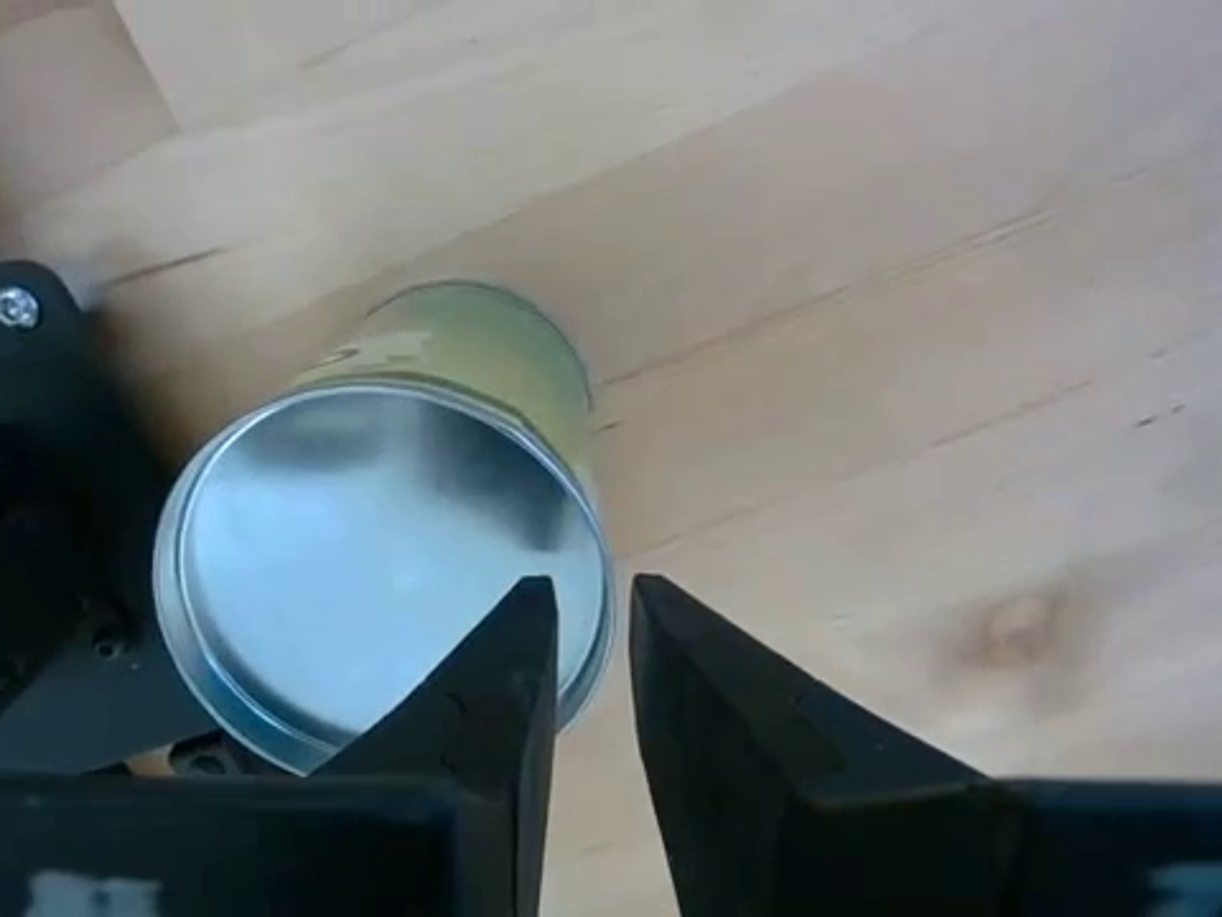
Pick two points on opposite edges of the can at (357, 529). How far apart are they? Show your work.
Physical size: about 6.7 cm
Endpoints: (154, 568), (592, 486)
Size in pixels = sqrt((592 - 154)^2 + (568 - 486)^2) = 446 px
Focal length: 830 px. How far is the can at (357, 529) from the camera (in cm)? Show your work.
Distance = focal length * physical size / size in pixels = 830 * 6.7 / 446 = 12.5 cm
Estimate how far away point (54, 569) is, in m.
0.195
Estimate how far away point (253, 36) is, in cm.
18.2
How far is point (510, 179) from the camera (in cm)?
19.1
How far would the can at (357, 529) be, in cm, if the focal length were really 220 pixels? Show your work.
Distance = focal length * physical size / size in pixels = 220 * 6.7 / 446 = 3.3 cm
